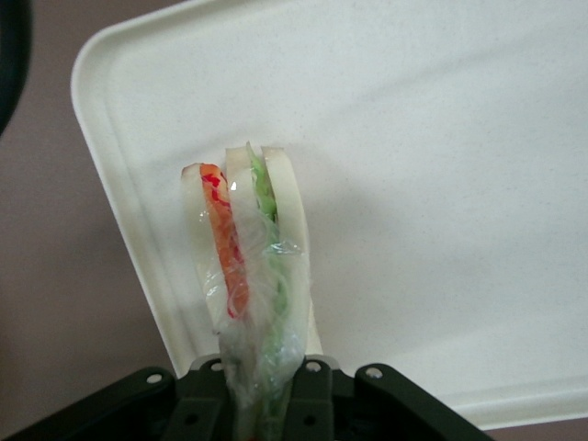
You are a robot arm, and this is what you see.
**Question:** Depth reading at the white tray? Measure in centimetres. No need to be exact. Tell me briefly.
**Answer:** The white tray lies at roughly 18 cm from the camera.

